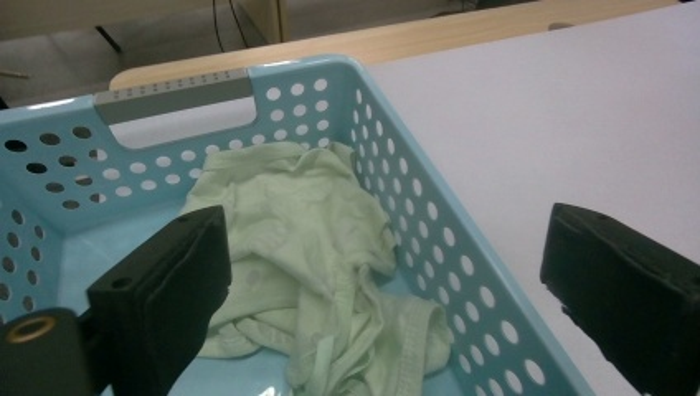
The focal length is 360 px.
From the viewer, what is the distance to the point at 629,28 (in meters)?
0.445

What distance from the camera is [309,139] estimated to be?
25.0cm

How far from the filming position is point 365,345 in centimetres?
17.6

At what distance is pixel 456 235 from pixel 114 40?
1.794m

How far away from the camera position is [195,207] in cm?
21.6

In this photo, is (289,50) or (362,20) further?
(362,20)

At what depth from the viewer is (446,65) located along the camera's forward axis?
0.369 m

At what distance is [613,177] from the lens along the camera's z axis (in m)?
0.288

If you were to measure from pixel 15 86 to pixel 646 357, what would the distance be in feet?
5.925

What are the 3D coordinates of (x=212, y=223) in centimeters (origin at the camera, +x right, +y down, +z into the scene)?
(-3.2, 0.6, 8.3)

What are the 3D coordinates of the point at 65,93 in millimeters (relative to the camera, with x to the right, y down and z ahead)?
(-1030, -380, 1283)

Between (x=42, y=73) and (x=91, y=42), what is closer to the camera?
(x=42, y=73)

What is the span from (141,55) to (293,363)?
162.8cm

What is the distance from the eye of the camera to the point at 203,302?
0.080 metres

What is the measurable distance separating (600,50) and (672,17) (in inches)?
6.35

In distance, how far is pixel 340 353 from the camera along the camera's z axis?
6.85 inches

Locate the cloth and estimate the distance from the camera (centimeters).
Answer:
[314,264], 19.1 centimeters
